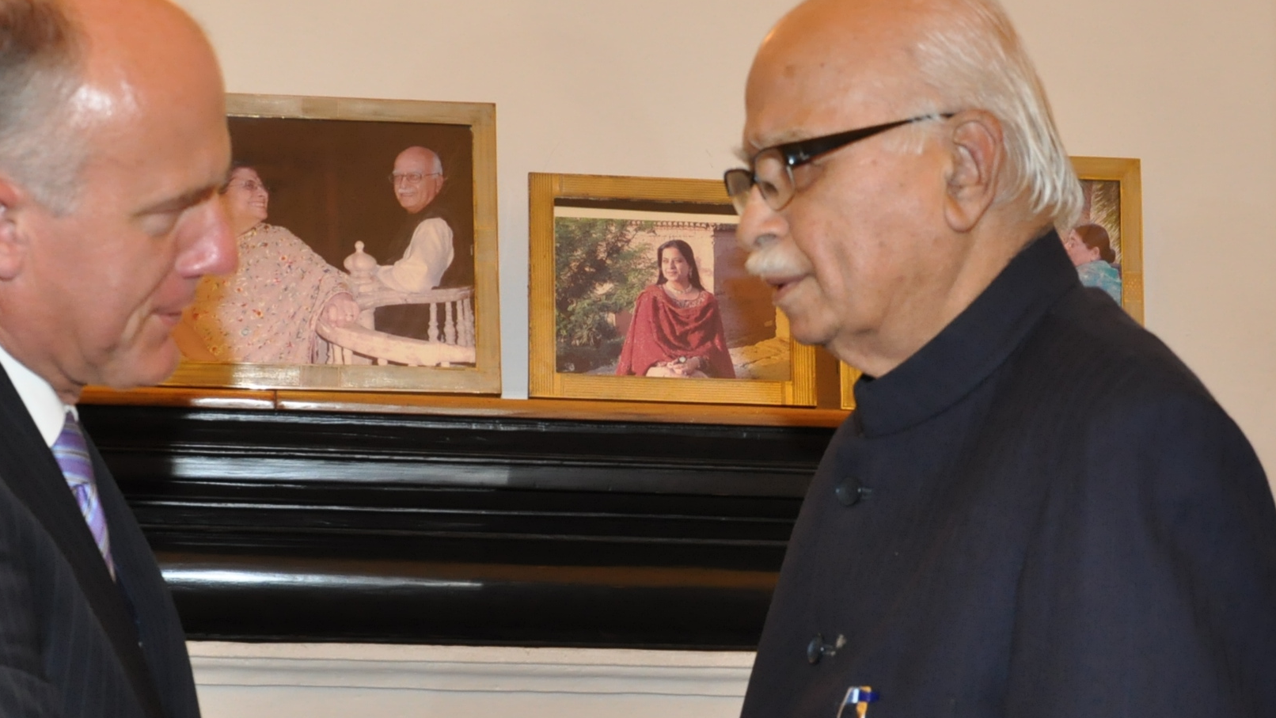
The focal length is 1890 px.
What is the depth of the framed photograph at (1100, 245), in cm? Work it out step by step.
Edges: (1131, 158), (1135, 321)
True size ≈ 25.6 cm
Size in the image = sqrt((1135 - 1131)^2 + (321 - 158)^2) = 163 px
Distance from the camera = focal length * true size / size in the image = 1890 * 25.6 / 163 = 296.8 cm
